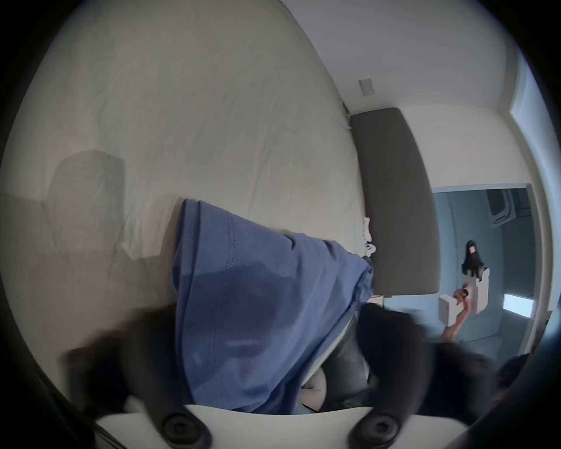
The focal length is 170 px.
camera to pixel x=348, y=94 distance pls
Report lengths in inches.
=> Maybe 40.7 inches.
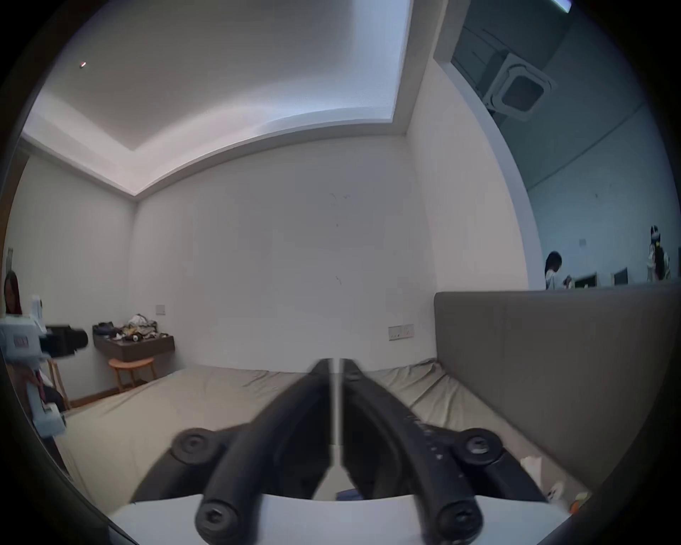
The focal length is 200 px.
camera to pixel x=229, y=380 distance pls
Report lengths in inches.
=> Maybe 44.8 inches.
